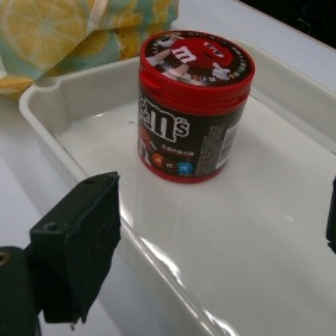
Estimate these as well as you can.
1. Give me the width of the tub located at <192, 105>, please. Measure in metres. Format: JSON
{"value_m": 0.059}
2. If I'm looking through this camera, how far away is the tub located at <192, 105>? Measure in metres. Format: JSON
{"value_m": 0.155}
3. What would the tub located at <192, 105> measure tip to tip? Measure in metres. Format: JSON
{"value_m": 0.091}
